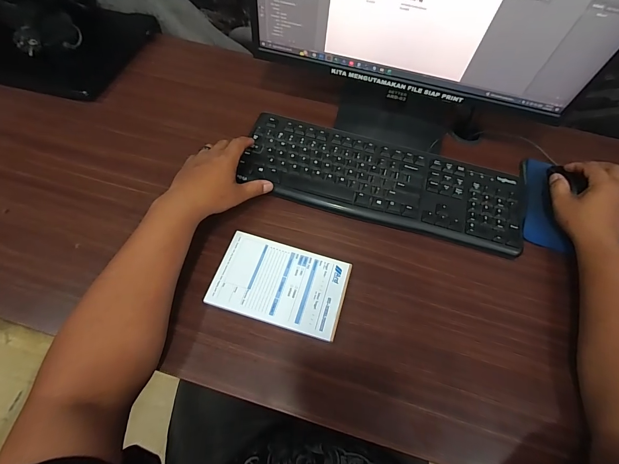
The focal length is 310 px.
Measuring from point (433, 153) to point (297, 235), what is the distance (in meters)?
0.27

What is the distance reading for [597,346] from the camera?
1.158ft

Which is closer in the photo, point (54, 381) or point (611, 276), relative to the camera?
point (54, 381)

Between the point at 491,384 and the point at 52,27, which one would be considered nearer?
the point at 491,384

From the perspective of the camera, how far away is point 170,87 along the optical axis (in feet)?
1.94

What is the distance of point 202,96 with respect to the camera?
58.2 centimetres

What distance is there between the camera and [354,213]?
0.46 meters

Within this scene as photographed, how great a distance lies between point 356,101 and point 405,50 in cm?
13.2

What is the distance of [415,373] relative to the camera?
14.50 inches

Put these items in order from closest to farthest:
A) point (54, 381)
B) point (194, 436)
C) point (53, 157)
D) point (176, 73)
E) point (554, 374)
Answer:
point (54, 381)
point (554, 374)
point (53, 157)
point (194, 436)
point (176, 73)

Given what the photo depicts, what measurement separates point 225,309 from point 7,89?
0.59 meters

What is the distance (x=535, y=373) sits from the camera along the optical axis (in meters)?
0.38

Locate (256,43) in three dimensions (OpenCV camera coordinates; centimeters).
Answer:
(-8.6, -30.5, 50.4)

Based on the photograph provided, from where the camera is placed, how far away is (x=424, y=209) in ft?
1.51

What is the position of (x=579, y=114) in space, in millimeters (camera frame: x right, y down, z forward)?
(521, -227, 604)

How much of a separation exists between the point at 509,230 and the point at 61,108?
29.96 inches

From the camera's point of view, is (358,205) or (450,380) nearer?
(450,380)

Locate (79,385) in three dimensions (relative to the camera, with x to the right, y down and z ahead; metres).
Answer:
(-0.209, 0.140, 0.283)

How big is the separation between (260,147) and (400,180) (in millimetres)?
227

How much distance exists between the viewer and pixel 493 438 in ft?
1.11

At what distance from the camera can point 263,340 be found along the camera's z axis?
0.38 metres

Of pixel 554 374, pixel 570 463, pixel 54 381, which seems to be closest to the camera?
pixel 54 381

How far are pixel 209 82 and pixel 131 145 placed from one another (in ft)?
0.66
